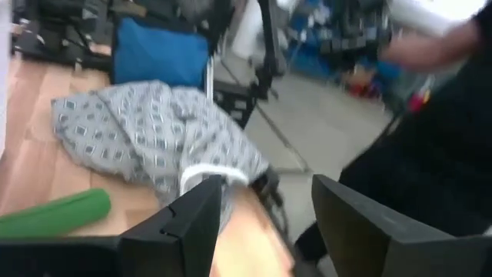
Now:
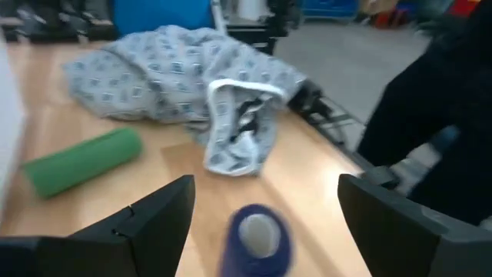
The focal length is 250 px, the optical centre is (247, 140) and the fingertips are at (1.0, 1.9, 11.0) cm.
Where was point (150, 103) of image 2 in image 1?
[127, 167]
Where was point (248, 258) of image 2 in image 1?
out of view
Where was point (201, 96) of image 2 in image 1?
[174, 173]
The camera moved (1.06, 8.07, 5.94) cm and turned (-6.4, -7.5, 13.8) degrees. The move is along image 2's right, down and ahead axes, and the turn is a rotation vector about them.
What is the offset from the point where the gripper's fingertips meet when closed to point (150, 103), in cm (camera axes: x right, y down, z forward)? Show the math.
Same point in image 1: (127, 167)
Lens distortion: small
Without the rotation = (127, 167) rotated by (6.4, 7.5, -13.8) degrees = (172, 161)
Shift in y = 161 - 103 = 58 px
Pixels from centre = 161 - 140 = 21 px
Depth = (focal length · move down - pixels from centre · move ahead) / shift = (250 · 8.07 - 21 · 5.94) / 58 = (2017.5 - 124.74) / 58 = 1892.76 / 58 = 32.6 cm
Right of the camera ≈ -12.8 cm
Down from the camera ≈ -4.9 cm
From the fingertips = (right, down, depth) - fingertips = (-12.8, -4.9, 32.6) - (1.0, 1.9, 11.0) = (-13.8, -6.8, 21.6) cm
Would closing now pinch that exact spot? no
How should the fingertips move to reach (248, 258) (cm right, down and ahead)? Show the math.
Same point in image 1: out of view, so can't triangulate
Depth by eye ≈ 11.3 cm
Right of the camera = (x - centre x) · depth / focal length = (248 - 247) · 11.3 / 250 = 0.0 cm
Down from the camera = (y - centre y) · depth / focal length = (258 - 140) · 11.3 / 250 = 5.3 cm
From the fingertips = (right, down, depth) - fingertips = (0.0, 5.3, 11.3) - (1.0, 1.9, 11.0) = (-1.0, 3.4, 0.3) cm
Would closing now pinch that exact spot? no
